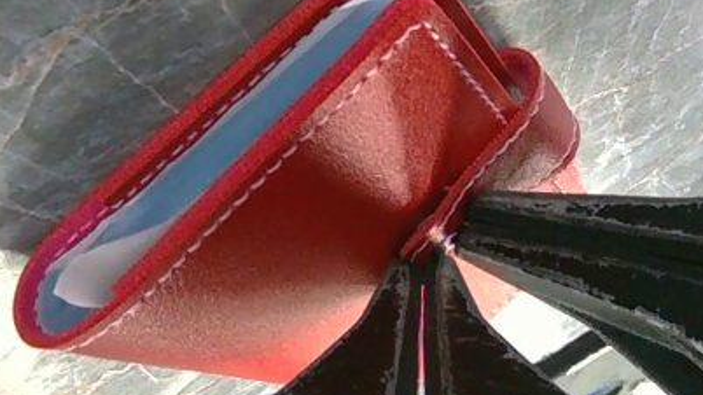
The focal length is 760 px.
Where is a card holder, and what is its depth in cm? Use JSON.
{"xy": [210, 268], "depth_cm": 10.8}
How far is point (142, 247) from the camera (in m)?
0.102
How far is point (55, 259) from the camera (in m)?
0.106
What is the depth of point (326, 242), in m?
0.120
